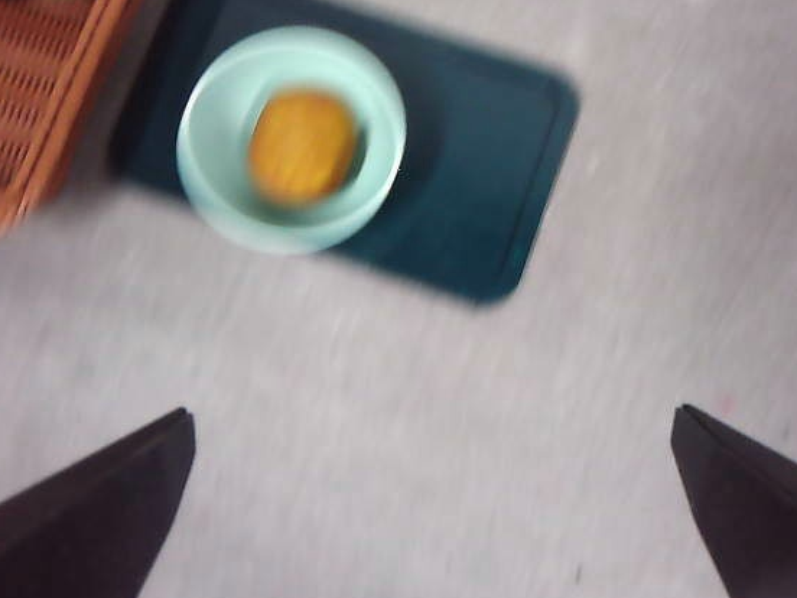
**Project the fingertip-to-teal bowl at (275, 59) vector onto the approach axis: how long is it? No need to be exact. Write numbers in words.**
twenty-eight centimetres

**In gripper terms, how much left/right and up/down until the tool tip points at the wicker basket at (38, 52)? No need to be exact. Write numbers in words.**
left: twenty-five centimetres / up: five centimetres

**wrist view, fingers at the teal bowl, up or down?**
up

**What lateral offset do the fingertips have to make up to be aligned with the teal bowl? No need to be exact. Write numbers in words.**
left: nine centimetres

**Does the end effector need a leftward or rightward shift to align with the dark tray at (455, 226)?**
right

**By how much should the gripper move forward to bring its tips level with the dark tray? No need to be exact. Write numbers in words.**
twenty-eight centimetres

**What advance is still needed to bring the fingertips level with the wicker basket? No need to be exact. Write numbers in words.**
thirty-three centimetres

